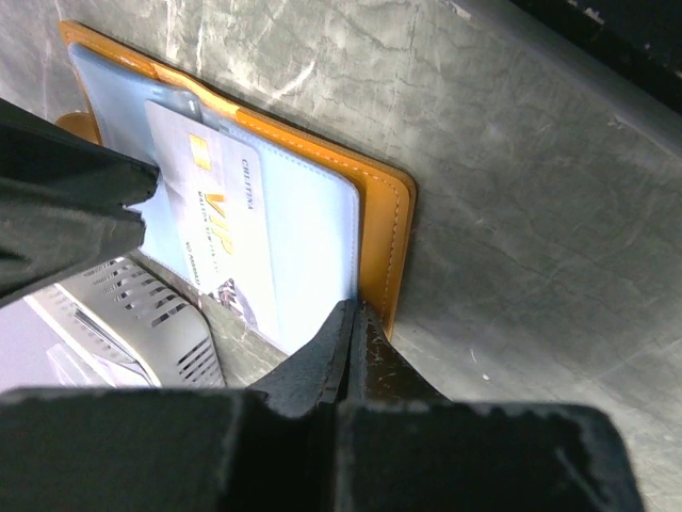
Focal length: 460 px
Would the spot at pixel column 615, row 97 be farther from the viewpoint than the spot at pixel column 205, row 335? Nope.
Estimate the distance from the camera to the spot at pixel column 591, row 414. 3.2 cm.
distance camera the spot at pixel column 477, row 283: 11.6 cm.
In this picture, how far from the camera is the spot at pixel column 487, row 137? 9.4 cm.
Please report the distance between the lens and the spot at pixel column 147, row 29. 15.3 cm.
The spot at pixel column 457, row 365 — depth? 13.8 cm.
